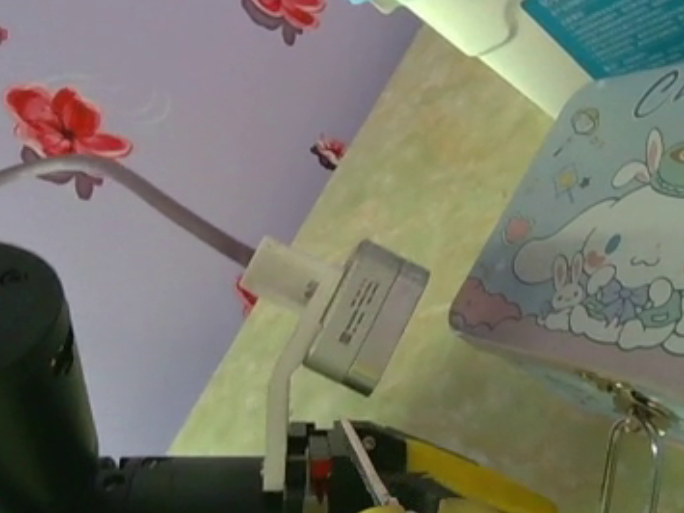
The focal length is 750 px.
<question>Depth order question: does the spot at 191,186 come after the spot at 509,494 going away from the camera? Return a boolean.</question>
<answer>true</answer>
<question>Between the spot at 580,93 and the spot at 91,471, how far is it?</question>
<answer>243 millimeters</answer>
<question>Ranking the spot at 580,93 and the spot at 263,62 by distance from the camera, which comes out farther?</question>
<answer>the spot at 263,62</answer>
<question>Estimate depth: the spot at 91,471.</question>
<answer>215 millimeters</answer>
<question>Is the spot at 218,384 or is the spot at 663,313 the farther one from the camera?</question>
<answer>the spot at 218,384</answer>
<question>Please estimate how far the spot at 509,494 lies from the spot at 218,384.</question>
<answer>454 millimeters</answer>
